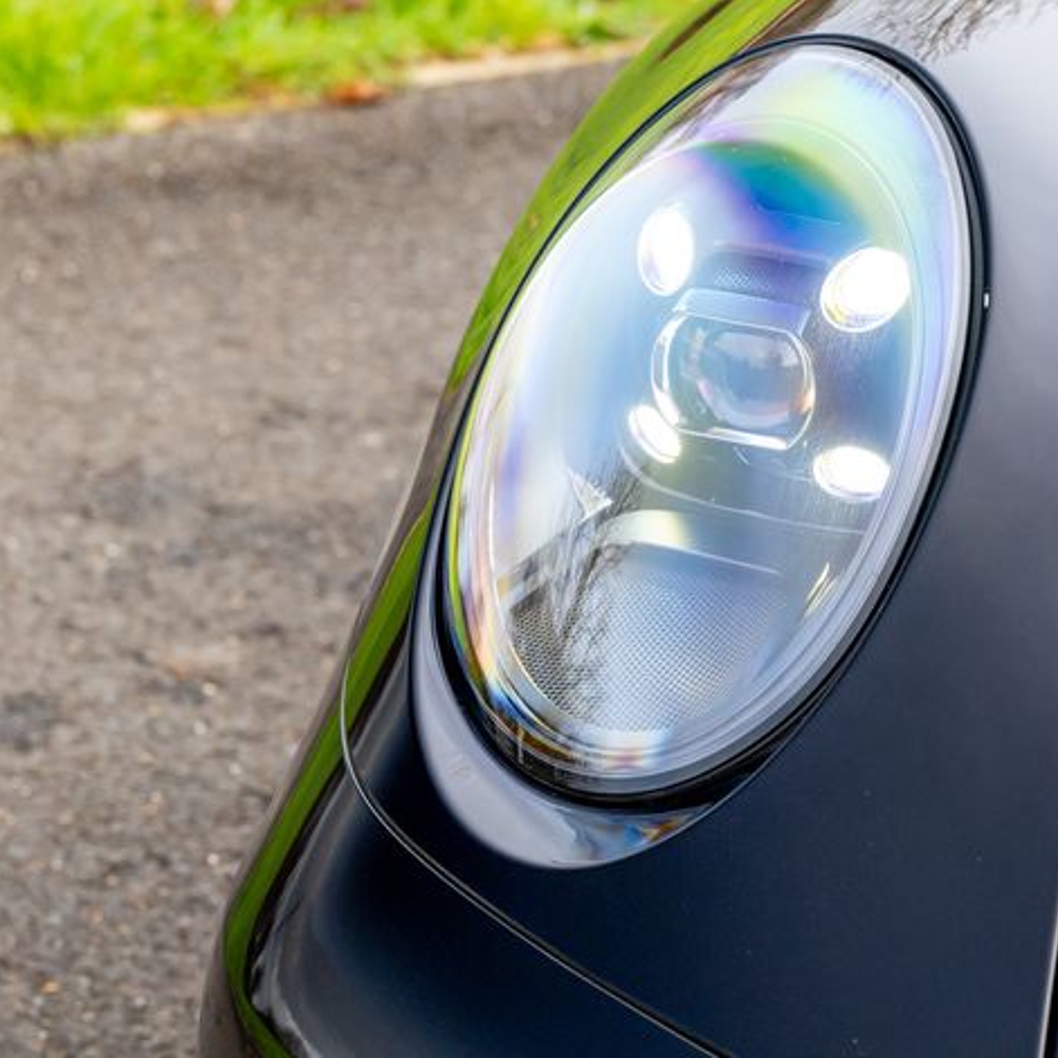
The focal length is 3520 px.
How far from the camera would you say the spot at <937, 724> is? Round it. Spell it out. one hundred twenty-two centimetres
From this vantage point, how far off is the headlight lens? Round it. Spell it out. one hundred thirty-four centimetres
The spot at <863, 520> is how far from the camera? Round it. Spell it out. one hundred twenty-eight centimetres
The spot at <807, 537>: more than 260 centimetres from the lens or not? no
What is the distance between the camera and the spot at <659, 540>? Round it. Spell it out. one hundred thirty-two centimetres
How far is it from the spot at <937, 724> over to the headlight lens seen at <708, 421>? Round it. Spell it out. eighteen centimetres
